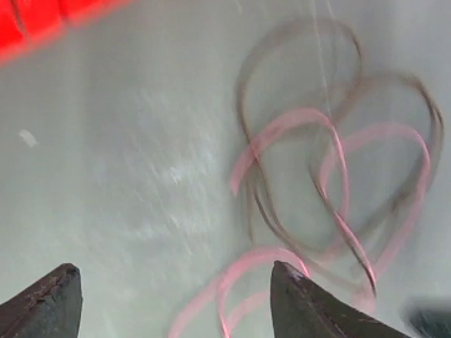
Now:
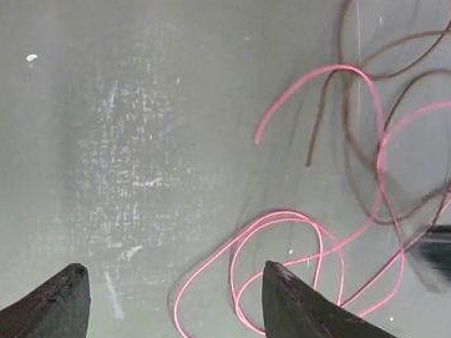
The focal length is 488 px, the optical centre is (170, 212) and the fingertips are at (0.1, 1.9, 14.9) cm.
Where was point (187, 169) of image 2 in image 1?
[172, 218]
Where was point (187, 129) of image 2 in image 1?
[170, 183]
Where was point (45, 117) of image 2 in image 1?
[44, 186]
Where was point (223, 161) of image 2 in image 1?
[205, 209]
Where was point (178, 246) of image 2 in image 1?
[171, 288]
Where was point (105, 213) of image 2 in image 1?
[101, 263]
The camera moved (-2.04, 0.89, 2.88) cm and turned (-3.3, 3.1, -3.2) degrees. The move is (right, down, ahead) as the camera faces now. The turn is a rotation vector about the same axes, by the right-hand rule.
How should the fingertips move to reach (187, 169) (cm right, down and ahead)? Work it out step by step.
Same point in image 1: (172, 218)
Lens distortion: small
Corrected for the turn = (172, 218) rotated by (3.3, -3.1, 3.2) degrees = (146, 189)
Disparity in x = 146 - 187 = -41 px
Pixels from centre = 146 - 170 = -24 px
Depth = (focal length * move right - pixels from centre * move ahead) / disparity = (488 * (-2.04) - (-24) * 2.88) / (-41) = (-995.52 - (-69.12)) / (-41) = -926.4 / (-41) = 22.6 cm
Right of the camera = (x - centre x) * depth / focal length = (187 - 170) * 22.6 / 488 = 0.8 cm
Down from the camera = (y - centre y) * depth / focal length = (169 - 212) * 22.6 / 488 = -2.0 cm
From the fingertips = (right, down, depth) - fingertips = (0.8, -2.0, 22.6) - (0.1, 1.9, 14.9) = (0.7, -3.9, 7.7) cm
Is that point where the fingertips would close? no
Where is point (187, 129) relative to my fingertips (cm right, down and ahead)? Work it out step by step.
Same point in image 1: (170, 183)
Lens distortion: small
Corrected for the turn = (170, 183) rotated by (3.3, -3.1, 3.2) degrees = (146, 154)
Disparity in x = 146 - 187 = -41 px
Pixels from centre = 146 - 170 = -24 px
Depth = (focal length * move right - pixels from centre * move ahead) / disparity = (488 * (-2.04) - (-24) * 2.88) / (-41) = (-995.52 - (-69.12)) / (-41) = -926.4 / (-41) = 22.6 cm
Right of the camera = (x - centre x) * depth / focal length = (187 - 170) * 22.6 / 488 = 0.8 cm
Down from the camera = (y - centre y) * depth / focal length = (129 - 212) * 22.6 / 488 = -3.8 cm
From the fingertips = (right, down, depth) - fingertips = (0.8, -3.8, 22.6) - (0.1, 1.9, 14.9) = (0.7, -5.7, 7.7) cm
Is that point where the fingertips would close? no
